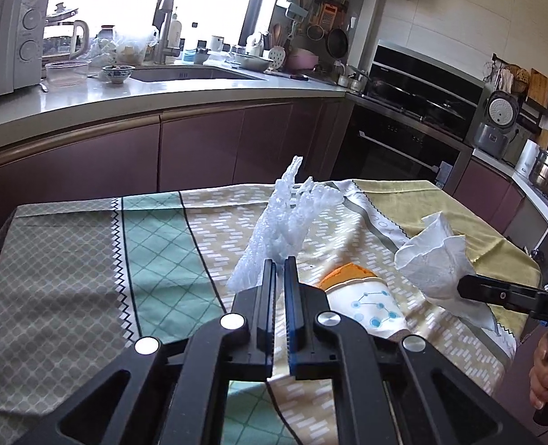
Q1. How far away from the viewer does point (291, 78) sit? Round it. Write numbers in words.
A1. one hundred thirty-nine centimetres

Q2. delta depth point (193, 269) vs point (70, 331)? Round it. Write numbers in words.
A2. ten centimetres

Q3. Please report the distance between the lens and point (436, 135). Round it. Write numbers in words.
A3. one hundred thirty-nine centimetres

Q4. Camera-to-point (451, 24) range? Round it. Write numbers in words.
A4. one hundred thirty-five centimetres

Q5. How far is point (436, 135) from point (291, 78)? Round it. Write numbers in words.
A5. ninety-three centimetres

Q6. What's the depth of point (402, 124) in this frame? Round it. Write numbers in words.
A6. one hundred forty-nine centimetres

